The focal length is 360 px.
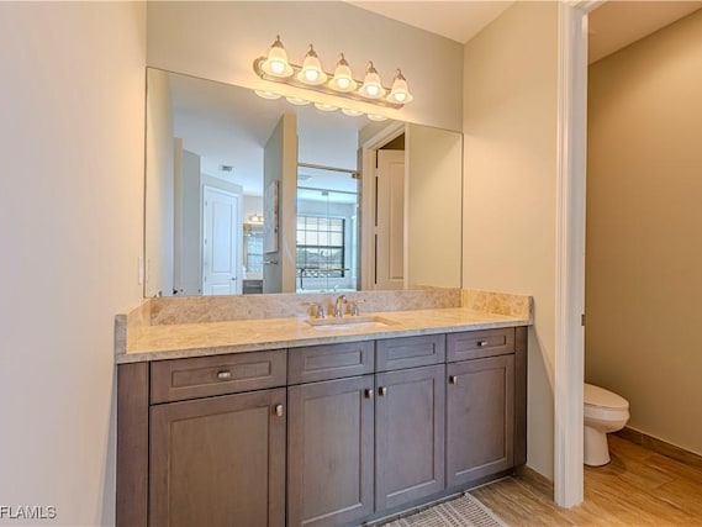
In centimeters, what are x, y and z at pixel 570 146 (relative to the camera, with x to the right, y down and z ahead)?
(107, -57, 169)

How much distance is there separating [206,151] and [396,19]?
4.62 ft

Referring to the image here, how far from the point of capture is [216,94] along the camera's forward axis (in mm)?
1851

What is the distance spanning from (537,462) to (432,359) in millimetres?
849

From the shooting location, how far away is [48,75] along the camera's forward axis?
2.25 ft

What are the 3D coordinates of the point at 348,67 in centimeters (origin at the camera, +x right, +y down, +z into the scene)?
(-1, -110, 201)

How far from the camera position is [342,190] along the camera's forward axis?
2219mm

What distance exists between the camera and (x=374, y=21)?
2.15m

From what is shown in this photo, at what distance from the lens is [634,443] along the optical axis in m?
2.33

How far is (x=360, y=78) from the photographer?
213cm

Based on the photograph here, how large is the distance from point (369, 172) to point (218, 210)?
963 mm

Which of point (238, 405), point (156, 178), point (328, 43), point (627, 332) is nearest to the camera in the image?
point (238, 405)

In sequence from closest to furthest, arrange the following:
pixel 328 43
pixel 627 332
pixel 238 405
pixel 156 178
pixel 238 405 < pixel 156 178 < pixel 328 43 < pixel 627 332

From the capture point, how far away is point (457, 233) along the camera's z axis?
7.92ft

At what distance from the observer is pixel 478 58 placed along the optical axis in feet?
7.52

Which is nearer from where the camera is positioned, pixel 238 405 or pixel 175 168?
pixel 238 405

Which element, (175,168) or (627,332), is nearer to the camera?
(175,168)

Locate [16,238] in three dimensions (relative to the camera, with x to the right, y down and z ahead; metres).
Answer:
(-0.52, -0.04, 0.58)

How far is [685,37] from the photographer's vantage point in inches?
82.0

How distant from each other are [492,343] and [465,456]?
0.58 m

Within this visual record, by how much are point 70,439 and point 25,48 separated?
2.46ft

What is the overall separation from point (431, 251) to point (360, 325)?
794mm

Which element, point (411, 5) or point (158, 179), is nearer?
point (158, 179)
